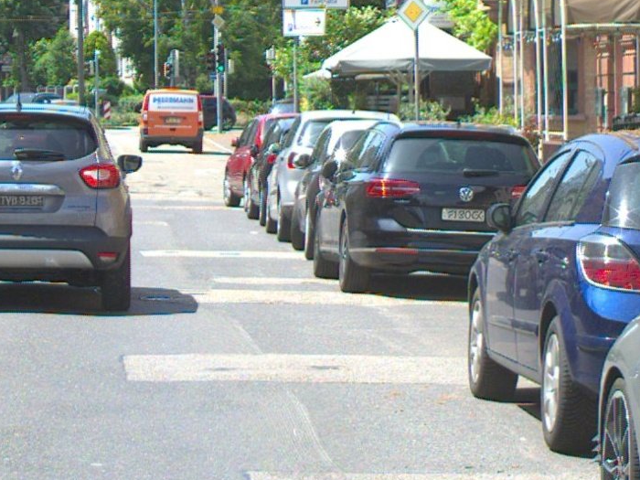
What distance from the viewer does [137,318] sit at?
23.2 meters

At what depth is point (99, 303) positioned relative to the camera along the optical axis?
25.4m

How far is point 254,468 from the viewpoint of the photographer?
543 inches

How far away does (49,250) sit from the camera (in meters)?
22.8

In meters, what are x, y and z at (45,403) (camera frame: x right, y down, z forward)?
(-1.46, 0.87, 16.64)

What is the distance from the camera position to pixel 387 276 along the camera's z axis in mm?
26098

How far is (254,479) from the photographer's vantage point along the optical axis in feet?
44.4

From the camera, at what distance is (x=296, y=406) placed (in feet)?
55.0

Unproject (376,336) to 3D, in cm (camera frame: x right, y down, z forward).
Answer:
(40, 68, 2234)

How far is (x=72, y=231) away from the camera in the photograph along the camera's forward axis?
2279cm

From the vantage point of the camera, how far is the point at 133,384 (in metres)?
18.0
